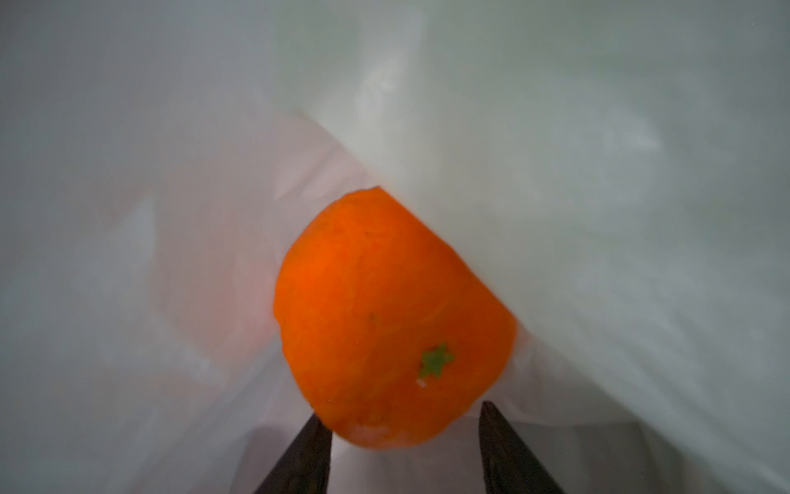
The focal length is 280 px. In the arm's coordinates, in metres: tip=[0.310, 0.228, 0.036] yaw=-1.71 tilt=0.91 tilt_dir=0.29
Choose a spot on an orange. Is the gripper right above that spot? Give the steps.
Orange: at (399, 333)
Going straight down, the gripper lands at: (398, 416)
Error right in the picture ≈ 0.012 m
Error up in the picture ≈ 0.024 m
Picture right, in the arm's axes = (cos(yaw), sin(yaw)) = (cos(-1.71), sin(-1.71)) = (-0.139, -0.990)
Picture up, in the arm's axes = (-sin(yaw), cos(yaw)) = (0.990, -0.139)
Move = error right × picture right + error up × picture up = 0.012 × (-0.139, -0.990) + 0.024 × (0.990, -0.139) = (0.022, -0.015) m
New position = tip + move = (0.310, 0.228) + (0.022, -0.015) = (0.332, 0.213) m
Length of the move = √(0.022² + (-0.015)²) = 0.027 m
Lined up (within 0.02 m)? 0.027 ≥ 0.02, so no
